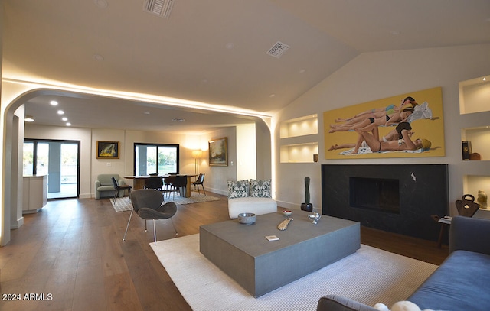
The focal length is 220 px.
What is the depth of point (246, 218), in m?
2.879
